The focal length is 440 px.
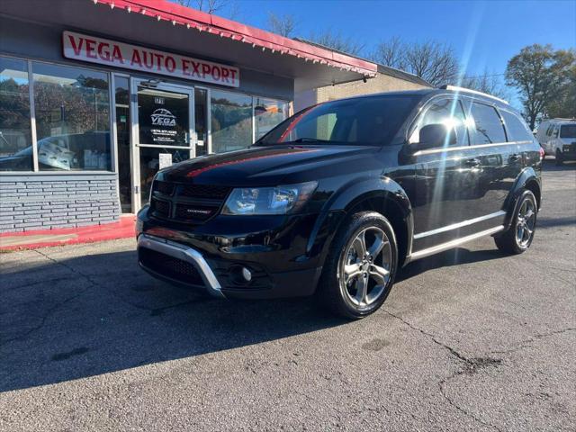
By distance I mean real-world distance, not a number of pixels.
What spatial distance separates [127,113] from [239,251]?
237 inches

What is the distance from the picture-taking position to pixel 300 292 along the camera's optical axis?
3.02m

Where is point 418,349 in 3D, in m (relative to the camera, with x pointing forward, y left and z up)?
(3.01, -0.90, -0.92)

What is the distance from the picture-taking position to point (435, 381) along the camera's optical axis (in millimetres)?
2617

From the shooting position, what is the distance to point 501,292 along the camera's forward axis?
13.8 feet

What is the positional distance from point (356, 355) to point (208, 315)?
1265 mm

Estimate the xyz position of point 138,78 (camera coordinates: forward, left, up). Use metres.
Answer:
(7.88, 2.69, 2.46)

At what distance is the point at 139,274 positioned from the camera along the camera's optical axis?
463 cm

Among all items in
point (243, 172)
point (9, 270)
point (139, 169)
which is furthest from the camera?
point (139, 169)

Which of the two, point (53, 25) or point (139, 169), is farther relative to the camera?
point (139, 169)

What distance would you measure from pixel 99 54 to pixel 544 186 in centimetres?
1497

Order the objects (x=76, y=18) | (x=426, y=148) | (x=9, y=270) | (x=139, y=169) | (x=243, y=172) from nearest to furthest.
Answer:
(x=243, y=172)
(x=426, y=148)
(x=9, y=270)
(x=76, y=18)
(x=139, y=169)

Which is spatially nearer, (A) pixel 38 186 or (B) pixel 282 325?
(B) pixel 282 325

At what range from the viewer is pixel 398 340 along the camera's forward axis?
3.14 m

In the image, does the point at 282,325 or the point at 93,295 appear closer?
the point at 282,325

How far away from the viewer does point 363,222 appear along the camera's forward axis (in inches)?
128

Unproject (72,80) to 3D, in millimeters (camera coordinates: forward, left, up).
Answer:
(7168, 3513, 2208)

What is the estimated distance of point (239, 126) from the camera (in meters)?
9.91

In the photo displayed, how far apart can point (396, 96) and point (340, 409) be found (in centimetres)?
303

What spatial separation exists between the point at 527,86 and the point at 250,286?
53945 millimetres

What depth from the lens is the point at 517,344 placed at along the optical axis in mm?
3115

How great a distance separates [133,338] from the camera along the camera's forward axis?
3.11 metres

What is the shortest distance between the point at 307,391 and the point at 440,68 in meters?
44.2
